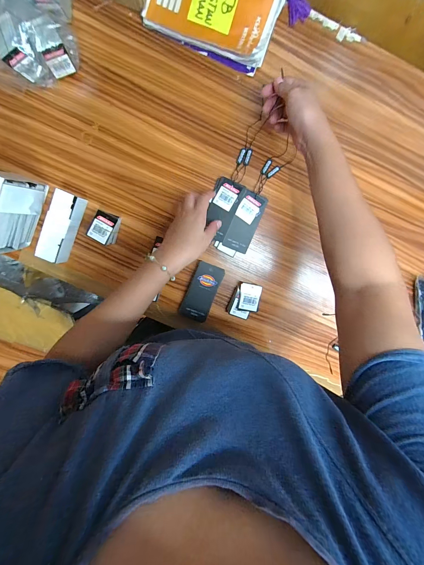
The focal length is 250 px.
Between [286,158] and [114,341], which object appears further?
[286,158]

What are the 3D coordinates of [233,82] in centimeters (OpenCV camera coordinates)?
(3.6, -34.6, 43.5)

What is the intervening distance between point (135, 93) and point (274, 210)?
318 millimetres

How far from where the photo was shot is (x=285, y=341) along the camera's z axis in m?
0.512

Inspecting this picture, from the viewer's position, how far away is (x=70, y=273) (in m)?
0.482

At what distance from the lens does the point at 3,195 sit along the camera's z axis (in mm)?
367

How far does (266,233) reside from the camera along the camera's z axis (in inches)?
18.95

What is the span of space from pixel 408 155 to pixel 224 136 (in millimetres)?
344

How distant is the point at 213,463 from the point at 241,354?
11.5 cm

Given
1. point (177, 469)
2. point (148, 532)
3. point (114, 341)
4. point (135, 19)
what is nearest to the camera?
point (148, 532)

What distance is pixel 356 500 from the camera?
0.158m

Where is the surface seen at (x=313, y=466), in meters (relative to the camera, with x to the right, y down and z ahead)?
(0.069, 0.126, 0.171)

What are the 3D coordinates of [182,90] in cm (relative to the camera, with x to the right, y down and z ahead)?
(-5.2, -33.2, 43.5)

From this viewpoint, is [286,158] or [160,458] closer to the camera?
[160,458]

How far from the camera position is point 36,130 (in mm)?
438

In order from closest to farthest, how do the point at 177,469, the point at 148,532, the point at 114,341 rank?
the point at 148,532 < the point at 177,469 < the point at 114,341

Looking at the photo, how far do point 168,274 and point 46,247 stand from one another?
23.2 centimetres

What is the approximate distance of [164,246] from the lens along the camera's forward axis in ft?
1.229

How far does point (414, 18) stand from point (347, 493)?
0.636 metres

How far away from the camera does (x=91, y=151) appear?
1.476 ft

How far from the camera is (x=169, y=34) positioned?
41.9cm

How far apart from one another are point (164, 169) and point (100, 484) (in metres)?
0.450

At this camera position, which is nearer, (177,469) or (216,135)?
(177,469)
